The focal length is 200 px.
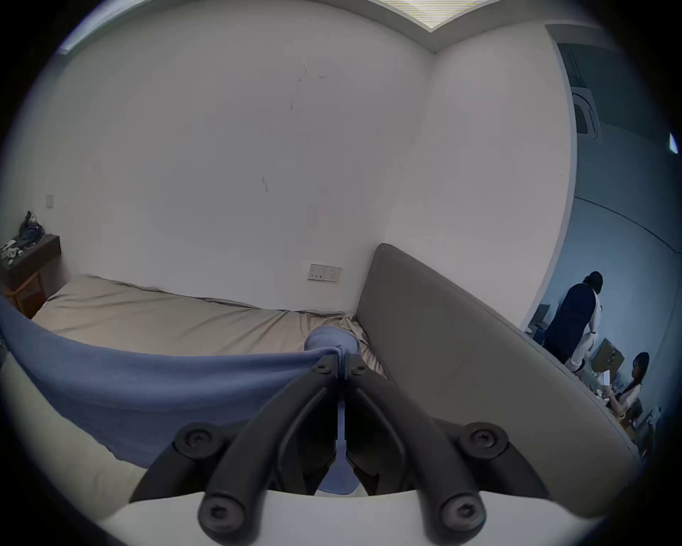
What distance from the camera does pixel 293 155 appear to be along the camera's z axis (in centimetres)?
81.1

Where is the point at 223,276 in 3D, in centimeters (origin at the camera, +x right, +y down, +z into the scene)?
(-61.7, 1.7, 94.8)

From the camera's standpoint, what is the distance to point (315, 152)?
2.731 feet

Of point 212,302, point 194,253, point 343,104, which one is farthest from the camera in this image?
point 212,302

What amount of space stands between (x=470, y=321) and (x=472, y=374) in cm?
15.6

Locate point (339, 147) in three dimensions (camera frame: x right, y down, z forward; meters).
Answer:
(-0.007, -0.605, 0.850)

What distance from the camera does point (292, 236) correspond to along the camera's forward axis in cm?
97.4

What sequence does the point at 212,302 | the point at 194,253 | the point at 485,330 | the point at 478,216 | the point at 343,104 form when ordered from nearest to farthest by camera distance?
the point at 485,330 → the point at 478,216 → the point at 343,104 → the point at 194,253 → the point at 212,302

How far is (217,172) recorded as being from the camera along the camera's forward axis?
73.6 centimetres

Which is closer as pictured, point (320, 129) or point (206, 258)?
point (320, 129)

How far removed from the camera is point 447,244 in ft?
2.323

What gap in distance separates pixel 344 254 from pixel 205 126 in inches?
38.44

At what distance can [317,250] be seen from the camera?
3.421 ft

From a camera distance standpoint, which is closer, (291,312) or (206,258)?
(206,258)

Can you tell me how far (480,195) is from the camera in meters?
0.565

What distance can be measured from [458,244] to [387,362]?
1.899 feet

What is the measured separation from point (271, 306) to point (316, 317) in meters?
0.265

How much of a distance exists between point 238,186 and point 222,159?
15.5cm

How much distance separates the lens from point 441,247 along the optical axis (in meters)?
0.736

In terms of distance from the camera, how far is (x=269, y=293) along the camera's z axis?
1064mm

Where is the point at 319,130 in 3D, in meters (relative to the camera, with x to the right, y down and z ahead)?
(-0.098, -0.667, 0.790)

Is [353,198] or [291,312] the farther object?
[291,312]

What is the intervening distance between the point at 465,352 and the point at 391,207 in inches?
32.45
